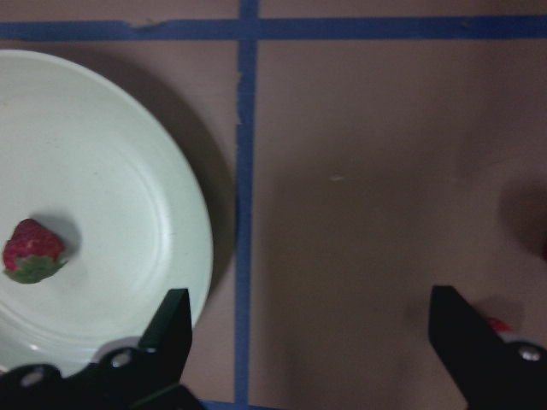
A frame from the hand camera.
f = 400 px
As shown by the wrist cam, the gripper reaches the plate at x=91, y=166 in aim by moving up.
The forward offset of the plate from the gripper's fingertips along the tool axis is 3.9 centimeters.
The plate lies to the gripper's left.
